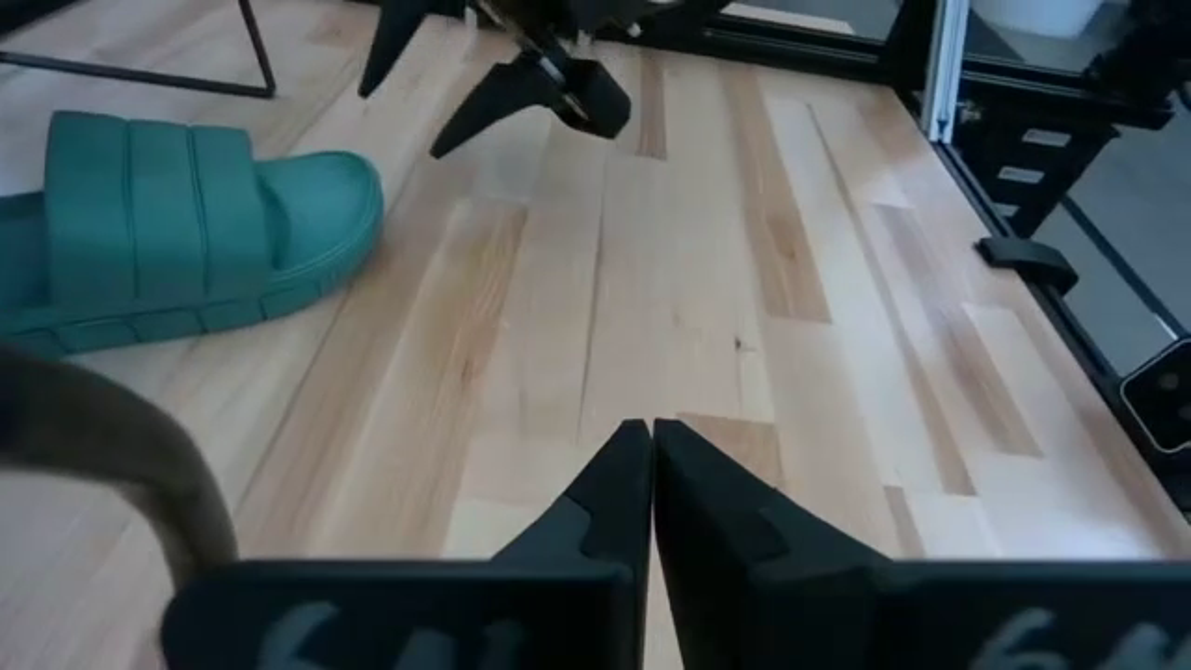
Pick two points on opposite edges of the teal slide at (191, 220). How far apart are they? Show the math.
Physical size: about 9.9 cm
Edges: (191, 125), (191, 335)
Apparent size = 335 - 125 = 210 px
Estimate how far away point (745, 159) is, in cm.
45.0
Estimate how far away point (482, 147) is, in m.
0.41
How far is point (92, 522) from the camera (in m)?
0.20
